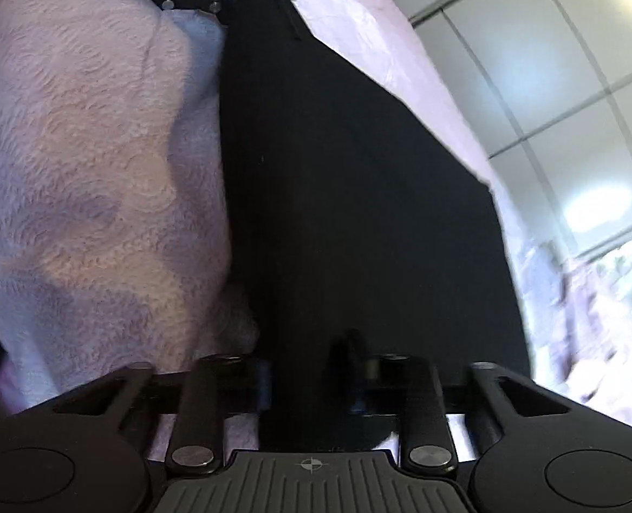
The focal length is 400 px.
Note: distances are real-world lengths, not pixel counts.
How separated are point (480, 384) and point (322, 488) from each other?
0.159 feet

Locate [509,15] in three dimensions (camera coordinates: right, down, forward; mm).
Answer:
(1194, -1460, 1950)

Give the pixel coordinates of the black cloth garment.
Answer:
(344, 171)

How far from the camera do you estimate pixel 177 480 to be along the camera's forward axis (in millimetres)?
51

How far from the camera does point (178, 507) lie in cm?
4.5

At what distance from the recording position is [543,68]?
202.4cm

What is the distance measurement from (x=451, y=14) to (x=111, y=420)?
105.17 inches

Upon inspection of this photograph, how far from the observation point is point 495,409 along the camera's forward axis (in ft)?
0.233

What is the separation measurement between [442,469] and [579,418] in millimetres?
30

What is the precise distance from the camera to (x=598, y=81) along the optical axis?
1910mm

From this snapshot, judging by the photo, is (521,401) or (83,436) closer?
(83,436)

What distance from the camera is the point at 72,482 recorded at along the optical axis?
4.5cm

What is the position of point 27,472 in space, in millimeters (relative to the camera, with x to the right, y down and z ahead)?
(-44, 34, 44)

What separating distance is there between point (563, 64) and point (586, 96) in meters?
0.252

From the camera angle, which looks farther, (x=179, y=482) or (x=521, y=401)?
(x=521, y=401)

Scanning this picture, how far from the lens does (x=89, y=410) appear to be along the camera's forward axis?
0.070 m

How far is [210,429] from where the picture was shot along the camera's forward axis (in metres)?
0.067
